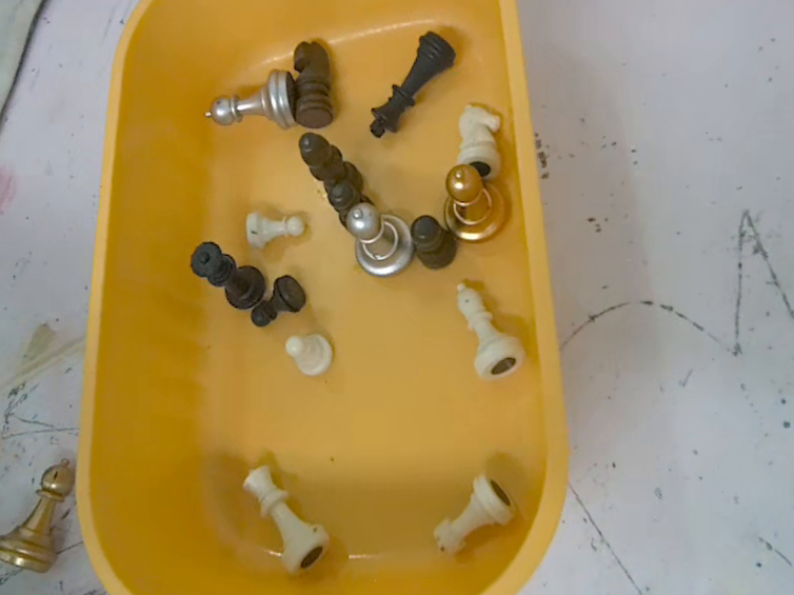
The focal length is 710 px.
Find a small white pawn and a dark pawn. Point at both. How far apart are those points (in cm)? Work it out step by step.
Small white pawn: pixel (305, 537), depth ≈ 26.1 cm
Dark pawn: pixel (432, 238), depth ≈ 27.1 cm
Gap in the image plane ≈ 11.3 cm
Depth gap = 27.1 - 26.1 = 1.0 cm
Total distance = sqrt(gap in the image plane^2 + depth gap^2) = sqrt(11.3^2 + 1.0^2) = 11.3 cm
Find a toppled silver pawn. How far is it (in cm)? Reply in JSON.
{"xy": [271, 102], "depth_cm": 31.2}
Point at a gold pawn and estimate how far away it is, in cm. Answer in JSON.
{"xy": [24, 546], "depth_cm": 29.3}
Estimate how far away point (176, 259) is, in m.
0.31
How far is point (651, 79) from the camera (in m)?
0.29
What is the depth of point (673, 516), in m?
0.24
